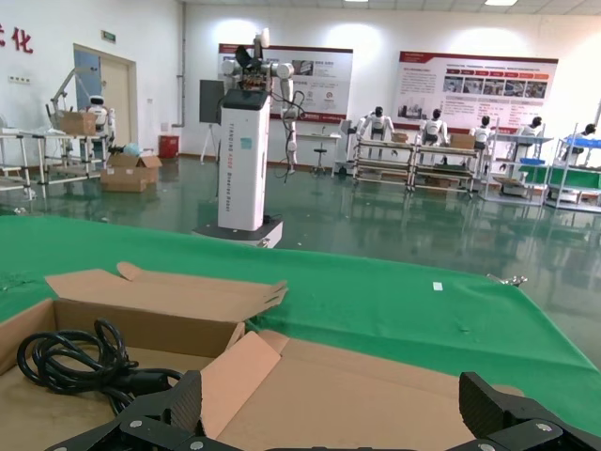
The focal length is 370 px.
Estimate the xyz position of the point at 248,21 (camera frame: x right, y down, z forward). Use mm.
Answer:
(-933, -3559, 6295)

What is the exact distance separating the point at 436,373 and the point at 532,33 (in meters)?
6.92

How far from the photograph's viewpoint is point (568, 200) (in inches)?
205.36

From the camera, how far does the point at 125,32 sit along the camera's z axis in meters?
5.68

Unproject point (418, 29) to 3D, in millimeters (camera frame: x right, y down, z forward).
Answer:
(1858, -3178, 5853)

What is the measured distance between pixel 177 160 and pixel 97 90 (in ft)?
5.88

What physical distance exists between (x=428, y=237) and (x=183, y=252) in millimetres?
3277

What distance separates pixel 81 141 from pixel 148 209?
192.2 cm

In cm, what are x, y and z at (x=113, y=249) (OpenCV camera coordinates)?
(-39.6, 4.6, 76.6)

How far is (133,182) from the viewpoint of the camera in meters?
4.71

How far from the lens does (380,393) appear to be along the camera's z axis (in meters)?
0.40

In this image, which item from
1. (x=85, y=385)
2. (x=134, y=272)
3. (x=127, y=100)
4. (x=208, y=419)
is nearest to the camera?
(x=208, y=419)

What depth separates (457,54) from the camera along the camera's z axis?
580.9 centimetres

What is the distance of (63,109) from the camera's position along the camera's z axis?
493.8cm

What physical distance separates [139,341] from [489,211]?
514.0cm

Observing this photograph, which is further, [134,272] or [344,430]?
[134,272]

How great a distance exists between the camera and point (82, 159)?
195.05 inches

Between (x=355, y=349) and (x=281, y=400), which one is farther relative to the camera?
(x=355, y=349)

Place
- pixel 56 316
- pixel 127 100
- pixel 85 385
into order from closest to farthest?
pixel 85 385
pixel 56 316
pixel 127 100

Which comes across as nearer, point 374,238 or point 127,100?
point 374,238

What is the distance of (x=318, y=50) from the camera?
613.0 centimetres

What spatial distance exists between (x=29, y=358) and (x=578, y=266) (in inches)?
152.97

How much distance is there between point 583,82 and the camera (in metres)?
5.55
